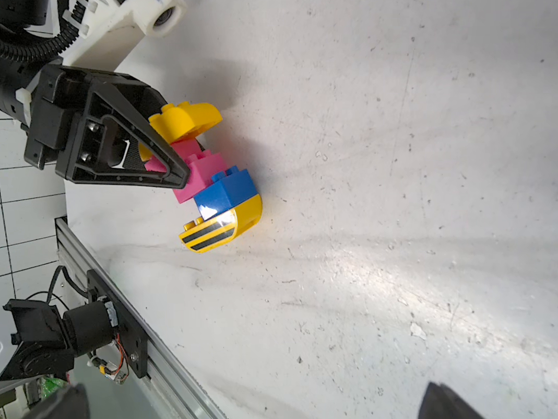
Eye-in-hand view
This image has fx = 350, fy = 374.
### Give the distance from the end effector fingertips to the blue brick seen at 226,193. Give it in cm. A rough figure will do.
16

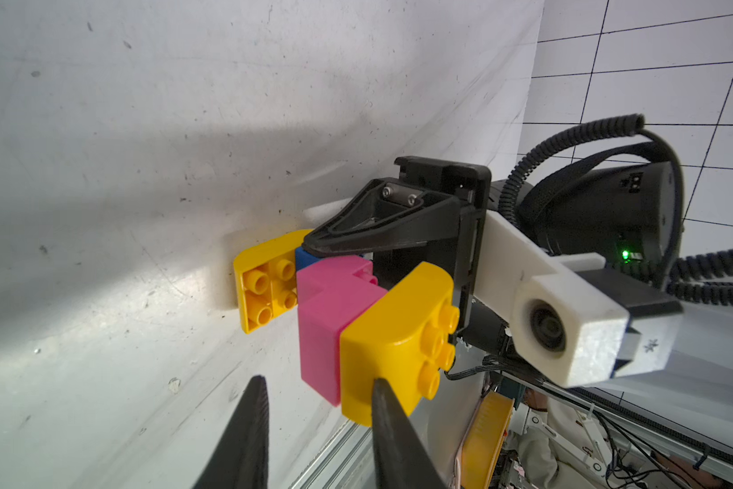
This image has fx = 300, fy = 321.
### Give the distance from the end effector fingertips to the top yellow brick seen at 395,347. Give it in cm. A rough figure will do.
3

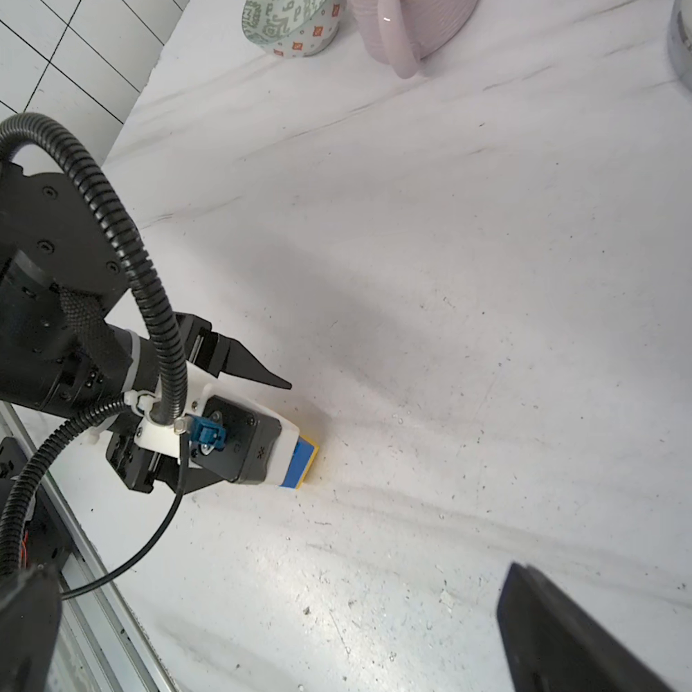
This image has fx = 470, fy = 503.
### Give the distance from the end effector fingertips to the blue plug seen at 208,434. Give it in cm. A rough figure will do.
13

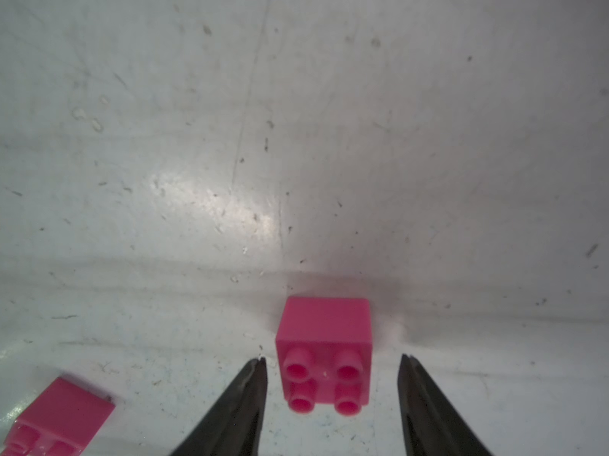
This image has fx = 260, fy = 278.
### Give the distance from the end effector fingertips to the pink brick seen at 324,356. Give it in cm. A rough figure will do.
2

